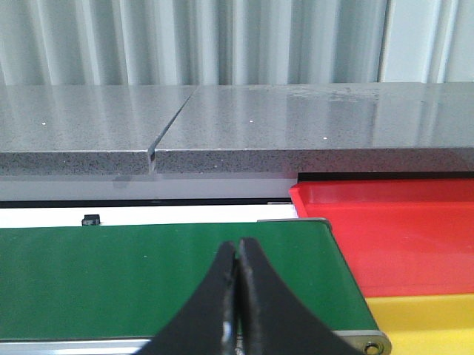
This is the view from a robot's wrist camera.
The lateral move that lines the hand up with the yellow tray at <422, 325> is 0.164 m right.
The sideways correction needed to align the end effector with the red plastic tray at <404, 232> is 0.220 m right.
For the fingertips to be even with the yellow tray at <422, 325>, the arm must advance 0.155 m.
